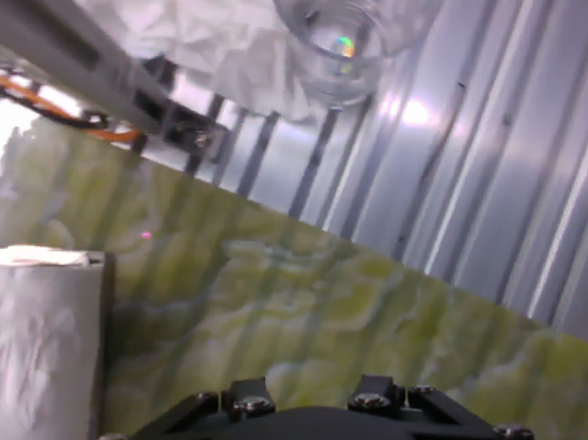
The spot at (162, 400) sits 42.5 cm from the camera.
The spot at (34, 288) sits 32.4 cm from the camera.
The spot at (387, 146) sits 43.4 cm from the camera.
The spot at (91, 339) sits 35.5 cm from the camera.
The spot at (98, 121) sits 42.9 cm from the camera.
